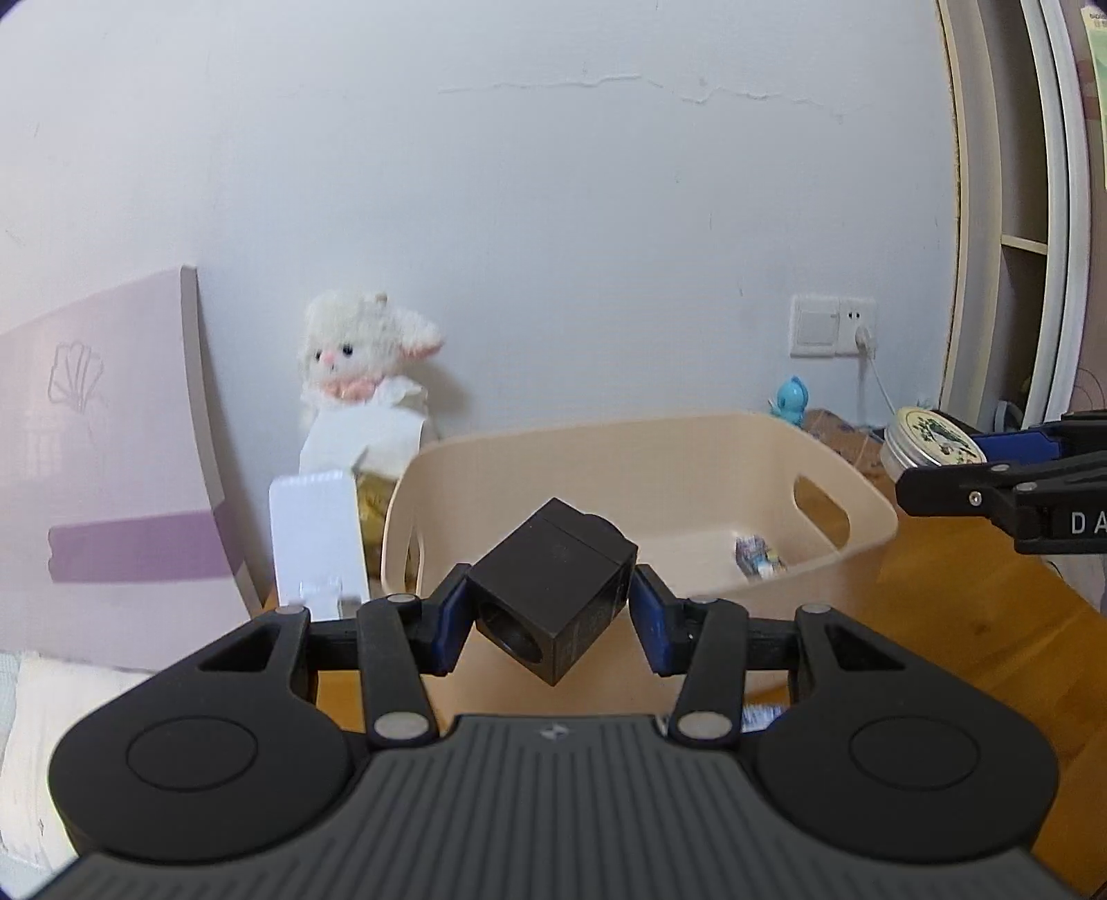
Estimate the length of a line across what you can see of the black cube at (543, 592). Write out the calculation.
Real size ~ 4.7 cm
Endpoints: (497, 646), (606, 520)
Size in the image = sqrt((606 - 497)**2 + (646 - 520)**2) = 167 px
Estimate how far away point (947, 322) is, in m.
0.725
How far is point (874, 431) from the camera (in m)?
0.734
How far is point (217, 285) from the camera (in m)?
0.514
